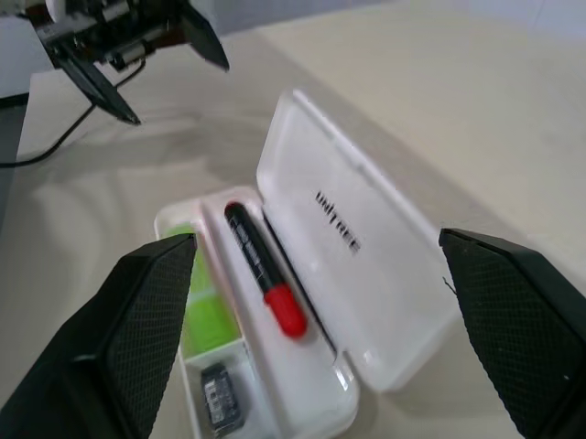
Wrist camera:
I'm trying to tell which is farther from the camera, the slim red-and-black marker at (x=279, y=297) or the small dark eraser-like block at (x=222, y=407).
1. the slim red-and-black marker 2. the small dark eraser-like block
1.
